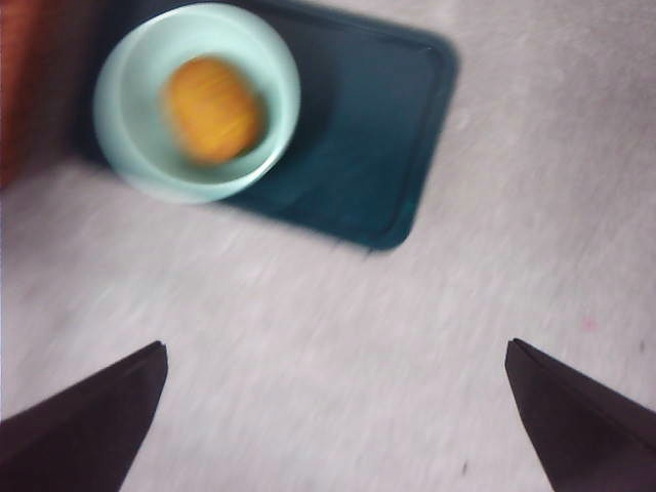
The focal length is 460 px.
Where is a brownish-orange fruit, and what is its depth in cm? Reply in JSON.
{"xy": [210, 109], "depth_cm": 30.5}
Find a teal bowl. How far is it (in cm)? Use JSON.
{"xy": [124, 114], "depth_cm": 30.4}
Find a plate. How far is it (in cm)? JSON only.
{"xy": [379, 155], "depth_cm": 33.8}
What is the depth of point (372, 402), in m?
0.335
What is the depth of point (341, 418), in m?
0.337
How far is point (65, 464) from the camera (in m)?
0.084
